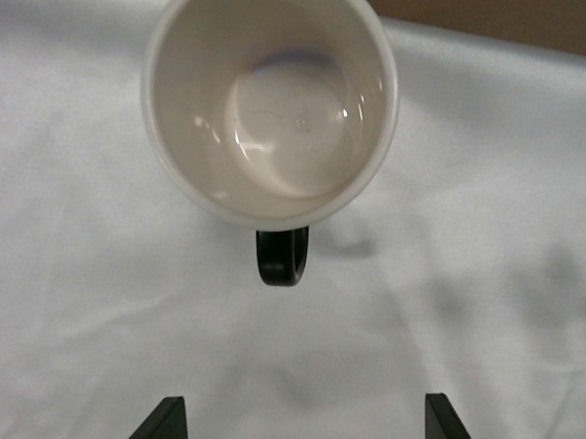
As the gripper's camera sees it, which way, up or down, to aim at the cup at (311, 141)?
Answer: up
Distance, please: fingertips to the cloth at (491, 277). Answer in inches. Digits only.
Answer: 5.4
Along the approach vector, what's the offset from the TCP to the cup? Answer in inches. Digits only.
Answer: 2.0
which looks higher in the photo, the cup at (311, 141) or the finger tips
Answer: the cup at (311, 141)
